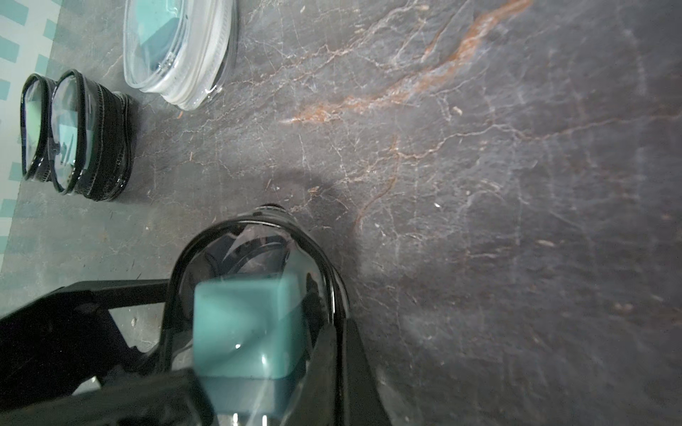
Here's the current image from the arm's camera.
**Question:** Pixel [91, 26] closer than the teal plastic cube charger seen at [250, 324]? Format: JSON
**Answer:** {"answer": false}

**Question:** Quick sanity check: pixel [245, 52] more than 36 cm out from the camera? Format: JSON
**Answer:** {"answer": false}

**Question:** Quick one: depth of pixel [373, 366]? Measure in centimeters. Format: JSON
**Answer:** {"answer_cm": 10.3}

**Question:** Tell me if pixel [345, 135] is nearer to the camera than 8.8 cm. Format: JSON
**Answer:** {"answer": false}

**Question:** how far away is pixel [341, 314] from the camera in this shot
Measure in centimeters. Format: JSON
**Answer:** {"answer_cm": 9.4}

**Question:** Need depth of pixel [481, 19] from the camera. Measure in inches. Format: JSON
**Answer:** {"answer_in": 3.9}

